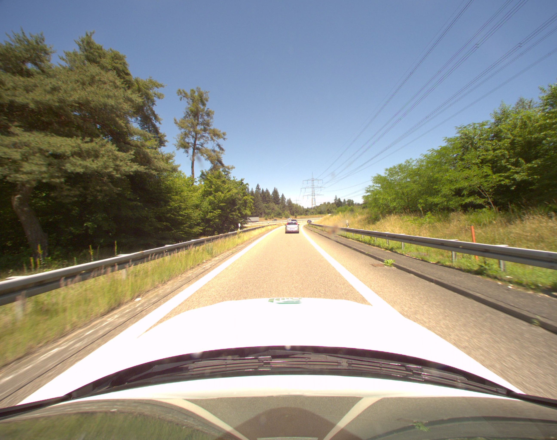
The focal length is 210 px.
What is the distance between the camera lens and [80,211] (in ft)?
31.8

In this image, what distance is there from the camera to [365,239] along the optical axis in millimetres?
12032

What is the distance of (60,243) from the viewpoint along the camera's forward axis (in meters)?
9.30

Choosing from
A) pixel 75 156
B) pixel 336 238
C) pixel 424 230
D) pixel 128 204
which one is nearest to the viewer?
pixel 75 156

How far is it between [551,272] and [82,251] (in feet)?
52.2

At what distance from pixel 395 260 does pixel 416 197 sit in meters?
16.0

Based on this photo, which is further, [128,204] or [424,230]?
[424,230]

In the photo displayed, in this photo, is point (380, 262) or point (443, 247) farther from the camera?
point (380, 262)

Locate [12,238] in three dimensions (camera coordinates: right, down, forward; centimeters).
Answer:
(-1433, 103, 1107)

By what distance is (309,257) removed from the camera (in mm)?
8596

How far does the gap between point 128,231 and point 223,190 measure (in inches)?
394

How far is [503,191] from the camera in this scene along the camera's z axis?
14.7 meters

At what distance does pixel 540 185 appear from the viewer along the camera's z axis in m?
9.69

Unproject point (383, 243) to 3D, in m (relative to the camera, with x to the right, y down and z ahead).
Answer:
(4.99, 1.18, 10.23)

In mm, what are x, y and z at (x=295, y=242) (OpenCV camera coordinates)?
(921, 1651, 14814)

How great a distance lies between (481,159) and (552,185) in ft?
16.1

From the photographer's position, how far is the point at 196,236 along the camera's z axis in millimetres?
19144

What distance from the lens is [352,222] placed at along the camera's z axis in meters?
26.5

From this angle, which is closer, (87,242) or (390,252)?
(390,252)

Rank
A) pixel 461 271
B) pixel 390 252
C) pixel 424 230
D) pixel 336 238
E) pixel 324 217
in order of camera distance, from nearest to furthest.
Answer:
pixel 461 271 → pixel 390 252 → pixel 424 230 → pixel 336 238 → pixel 324 217

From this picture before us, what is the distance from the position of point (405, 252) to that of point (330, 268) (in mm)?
3771

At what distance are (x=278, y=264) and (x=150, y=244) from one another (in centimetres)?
1043

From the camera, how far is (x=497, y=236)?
25.7ft
